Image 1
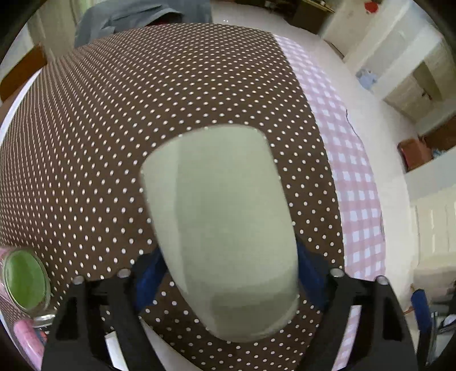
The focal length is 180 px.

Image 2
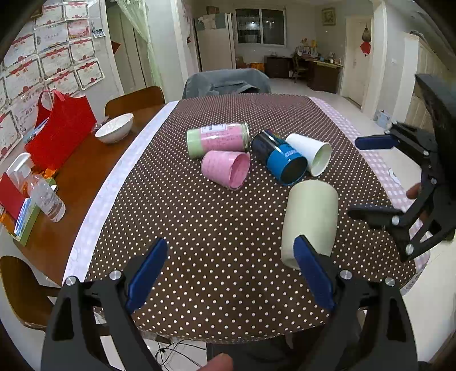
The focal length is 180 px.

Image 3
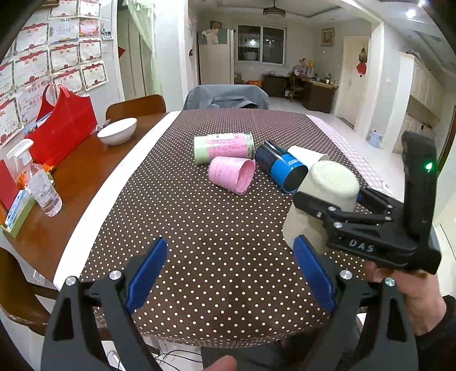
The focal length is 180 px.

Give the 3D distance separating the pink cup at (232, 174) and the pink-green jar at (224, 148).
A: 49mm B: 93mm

B

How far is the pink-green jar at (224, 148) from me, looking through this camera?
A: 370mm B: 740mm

A

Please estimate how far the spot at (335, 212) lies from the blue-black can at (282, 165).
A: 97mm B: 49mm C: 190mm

C

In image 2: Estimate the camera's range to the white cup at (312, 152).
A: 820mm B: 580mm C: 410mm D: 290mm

D

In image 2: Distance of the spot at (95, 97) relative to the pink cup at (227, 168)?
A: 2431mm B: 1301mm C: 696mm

B

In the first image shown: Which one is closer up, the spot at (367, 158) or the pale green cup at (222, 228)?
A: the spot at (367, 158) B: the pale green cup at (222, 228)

B

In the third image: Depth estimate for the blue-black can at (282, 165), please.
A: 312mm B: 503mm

A

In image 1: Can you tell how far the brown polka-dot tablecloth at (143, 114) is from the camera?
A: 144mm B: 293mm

A

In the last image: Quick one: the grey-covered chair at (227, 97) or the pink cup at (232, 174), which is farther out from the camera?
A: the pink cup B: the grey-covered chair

B

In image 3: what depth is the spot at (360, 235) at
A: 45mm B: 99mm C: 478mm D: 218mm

B

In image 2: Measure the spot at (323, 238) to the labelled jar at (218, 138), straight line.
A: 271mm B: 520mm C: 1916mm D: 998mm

A

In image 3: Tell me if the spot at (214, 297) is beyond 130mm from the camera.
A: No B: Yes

B

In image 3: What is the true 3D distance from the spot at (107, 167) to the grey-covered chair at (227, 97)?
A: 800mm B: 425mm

A

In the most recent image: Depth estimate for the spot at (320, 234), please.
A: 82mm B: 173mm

B

